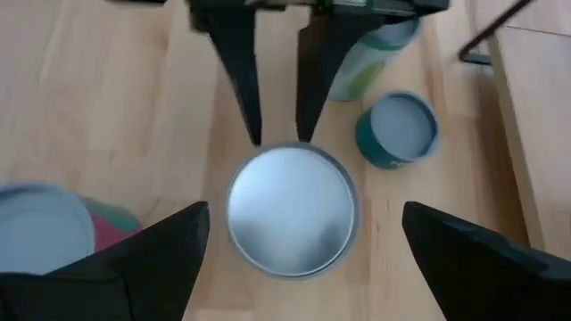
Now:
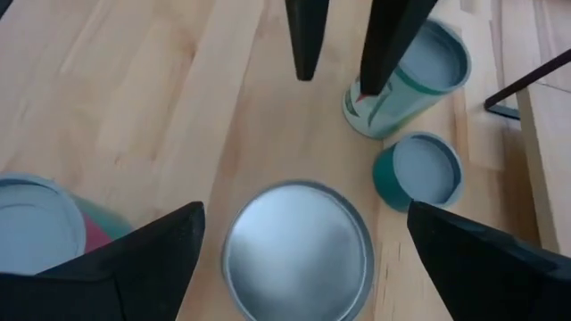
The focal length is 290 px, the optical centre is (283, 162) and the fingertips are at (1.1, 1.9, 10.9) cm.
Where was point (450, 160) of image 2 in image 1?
[426, 114]
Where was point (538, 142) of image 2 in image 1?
[509, 89]
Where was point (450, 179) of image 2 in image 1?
[427, 133]
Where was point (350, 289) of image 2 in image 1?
[340, 235]
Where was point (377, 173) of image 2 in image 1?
[359, 135]
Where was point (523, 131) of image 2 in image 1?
[495, 77]
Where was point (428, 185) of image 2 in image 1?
[407, 140]
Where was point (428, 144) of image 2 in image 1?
[404, 102]
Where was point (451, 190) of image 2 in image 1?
[429, 142]
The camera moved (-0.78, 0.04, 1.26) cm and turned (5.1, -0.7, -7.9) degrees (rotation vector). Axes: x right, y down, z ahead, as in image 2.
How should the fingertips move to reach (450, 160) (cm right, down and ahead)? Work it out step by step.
Same point in image 1: (426, 114)
Lens distortion: small
Corrected for the turn = (426, 114) rotated by (-5.1, 0.7, 7.9) degrees = (433, 160)
Parallax in x = 433 − 450 = -17 px
Pixels from centre = 433 − 283 = 150 px
Depth = (focal length × move right − pixels from centre × move ahead) ÷ parallax = (290 × (-0.78) − 150 × 1.26) ÷ (-17) = (-226.2 − 189) ÷ (-17) = -415.2 ÷ (-17) = 24.4 cm
Right of the camera ≈ 14.2 cm
Down from the camera ≈ -0.2 cm
Offset = (right, down, depth) − fingertips = (14.2, -0.2, 24.4) − (1.1, 1.9, 10.9) = (13.1, -2.1, 13.5) cm
Is that point where the fingertips would close? no
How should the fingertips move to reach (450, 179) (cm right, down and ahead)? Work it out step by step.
Same point in image 1: (427, 133)
Lens distortion: small
Corrected for the turn = (427, 133) rotated by (-5.1, 0.7, 7.9) degrees = (432, 179)
Parallax in x = 432 − 450 = -18 px
Pixels from centre = 432 − 283 = 149 px
Depth = (focal length × move right − pixels from centre × move ahead) ÷ parallax = (290 × (-0.78) − 149 × 1.26) ÷ (-18) = (-226.2 − 187.74) ÷ (-18) = -413.94 ÷ (-18) = 23.0 cm
Right of the camera ≈ 13.4 cm
Down from the camera ≈ 1.4 cm
Offset = (right, down, depth) − fingertips = (13.4, 1.4, 23.0) − (1.1, 1.9, 10.9) = (12.3, -0.5, 12.1) cm
Is that point where the fingertips would close? no
